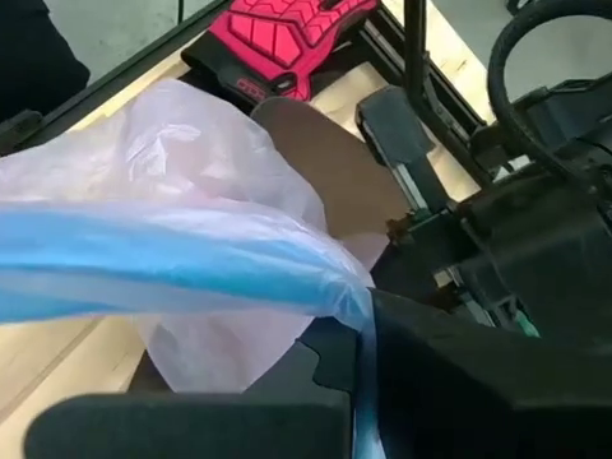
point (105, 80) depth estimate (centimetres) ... 40.1
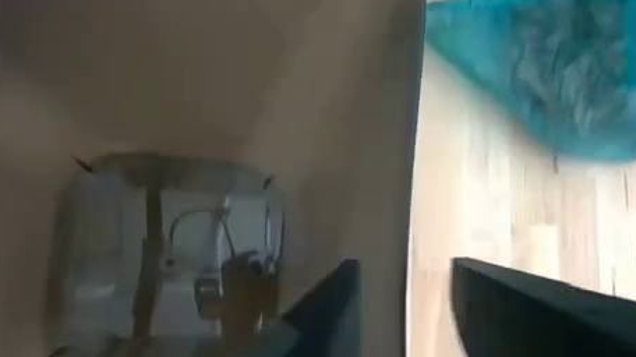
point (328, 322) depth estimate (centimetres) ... 7.2
